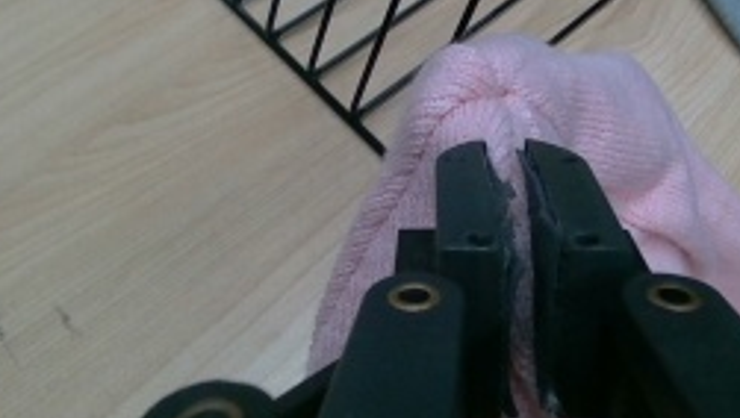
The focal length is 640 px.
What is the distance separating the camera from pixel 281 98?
0.302m

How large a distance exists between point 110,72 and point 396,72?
13.5 centimetres

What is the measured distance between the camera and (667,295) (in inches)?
2.74

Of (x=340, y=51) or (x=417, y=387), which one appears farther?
(x=340, y=51)

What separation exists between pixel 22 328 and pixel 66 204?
0.171 feet

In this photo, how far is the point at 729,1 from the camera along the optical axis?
302 millimetres

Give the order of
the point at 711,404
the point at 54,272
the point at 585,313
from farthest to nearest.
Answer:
the point at 54,272
the point at 585,313
the point at 711,404

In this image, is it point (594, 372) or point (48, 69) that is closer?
point (594, 372)

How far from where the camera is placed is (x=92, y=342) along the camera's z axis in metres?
0.261

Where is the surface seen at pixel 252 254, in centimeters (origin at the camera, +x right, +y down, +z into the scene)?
(-4.7, 1.8, 27.2)

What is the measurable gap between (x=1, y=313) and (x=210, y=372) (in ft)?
0.283

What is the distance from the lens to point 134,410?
25.0cm

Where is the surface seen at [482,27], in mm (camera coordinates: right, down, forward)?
(57, -92, 315)

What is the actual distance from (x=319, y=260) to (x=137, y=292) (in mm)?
72

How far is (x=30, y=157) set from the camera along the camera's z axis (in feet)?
0.965

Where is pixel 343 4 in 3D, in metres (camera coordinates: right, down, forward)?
(-0.013, -0.105, 0.324)

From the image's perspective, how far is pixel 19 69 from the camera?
0.314 meters

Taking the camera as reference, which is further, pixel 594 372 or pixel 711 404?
pixel 594 372

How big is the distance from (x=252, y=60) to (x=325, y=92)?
0.043 meters

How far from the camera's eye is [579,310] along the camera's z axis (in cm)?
7.6

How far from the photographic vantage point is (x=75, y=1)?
13.03 inches

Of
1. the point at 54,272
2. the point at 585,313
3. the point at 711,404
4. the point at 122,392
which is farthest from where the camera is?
the point at 54,272

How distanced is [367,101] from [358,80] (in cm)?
1.3
